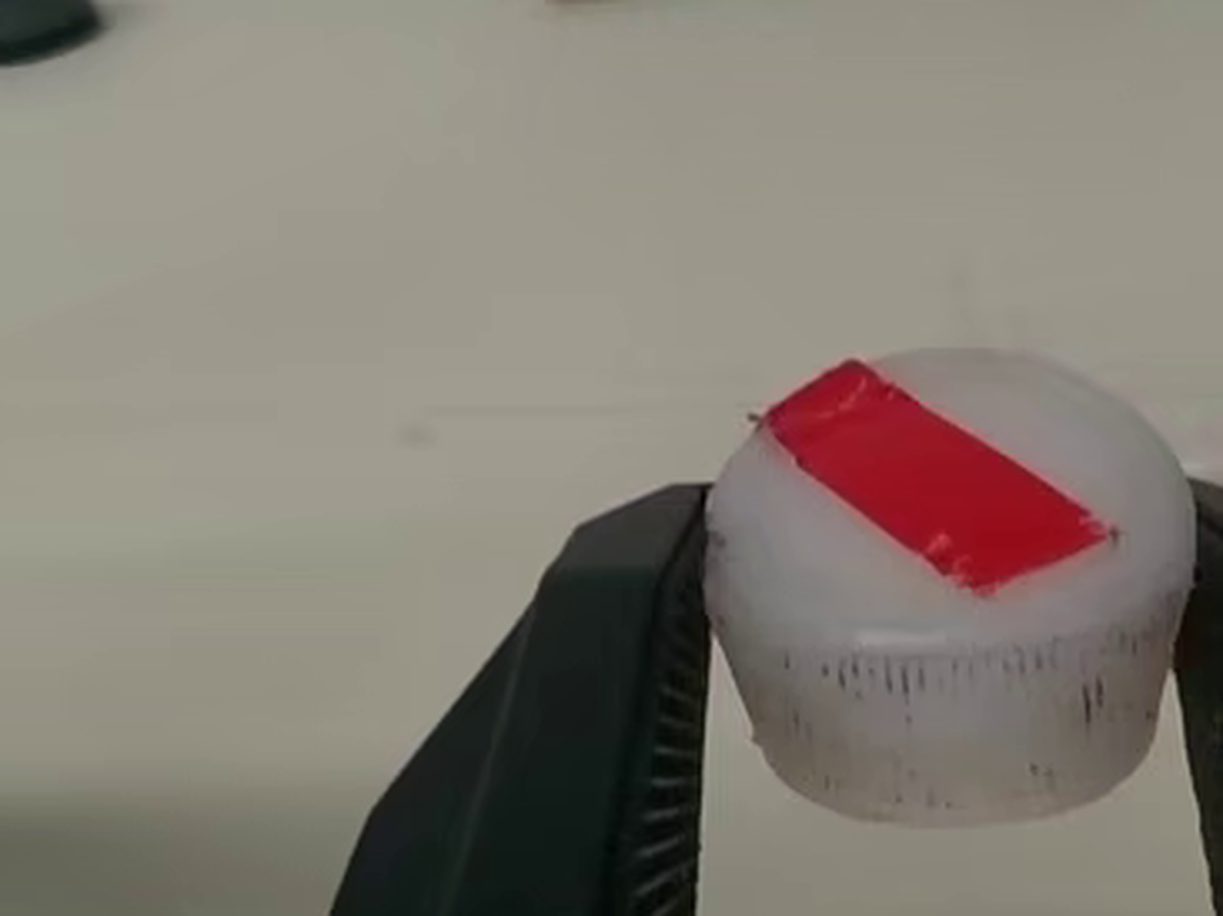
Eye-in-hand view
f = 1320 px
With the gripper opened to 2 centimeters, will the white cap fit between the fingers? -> Nope.
